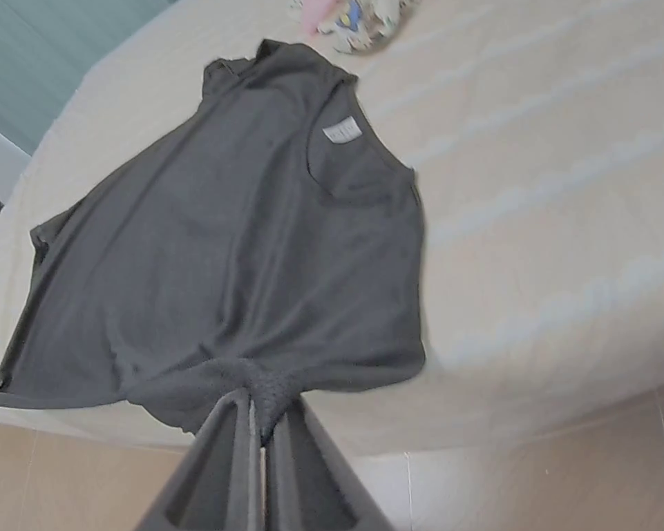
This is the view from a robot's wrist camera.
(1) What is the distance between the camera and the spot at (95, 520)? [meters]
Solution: 0.717
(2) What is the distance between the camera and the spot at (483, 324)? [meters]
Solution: 0.217
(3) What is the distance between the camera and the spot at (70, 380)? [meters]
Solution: 0.344
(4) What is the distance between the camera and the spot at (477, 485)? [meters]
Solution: 0.518
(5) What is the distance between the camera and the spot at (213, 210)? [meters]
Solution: 0.360
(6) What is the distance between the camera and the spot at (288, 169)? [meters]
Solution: 0.340
